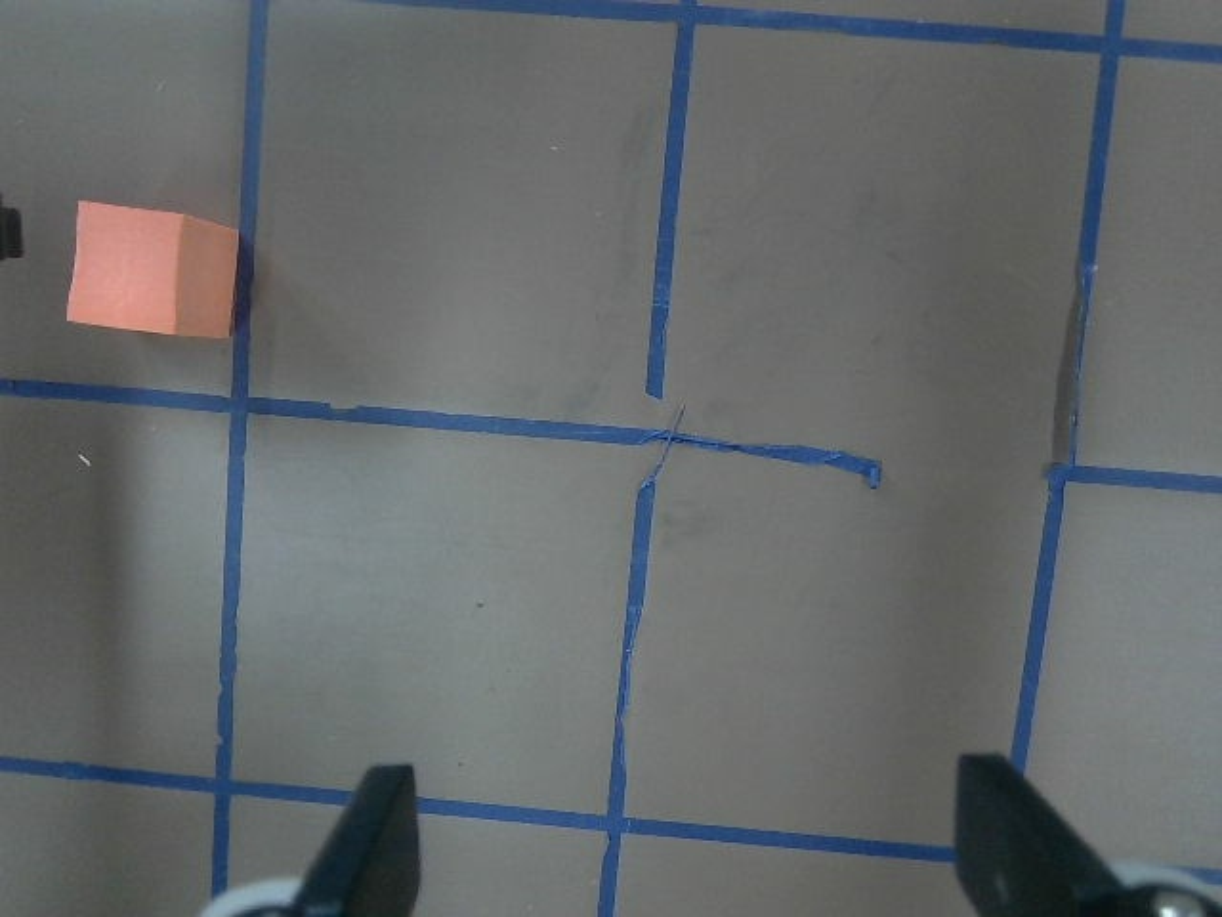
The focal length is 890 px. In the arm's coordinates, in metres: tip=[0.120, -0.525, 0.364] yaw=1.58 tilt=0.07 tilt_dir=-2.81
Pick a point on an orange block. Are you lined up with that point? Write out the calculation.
Orange block: at (155, 272)
Spot straight below the gripper: (655, 537)
Error right in the picture ≈ -0.258 m
Error up in the picture ≈ 0.150 m
Picture right, in the arm's axes = (cos(yaw), sin(yaw)) = (cos(1.58), sin(1.58)) = (-0.009, 1.000)
Picture up, in the arm's axes = (-sin(yaw), cos(yaw)) = (-1.000, -0.009)
Move = error right × picture right + error up × picture up = -0.258 × (-0.009, 1.000) + 0.150 × (-1.000, -0.009) = (-0.148, -0.259) m
New position = tip + move = (0.120, -0.525) + (-0.148, -0.259) = (-0.028, -0.784) m
Distance to move = √((-0.148)² + (-0.259)²) = 0.298 m
Lined up (within 0.02 m)? 0.298 ≥ 0.02, so no
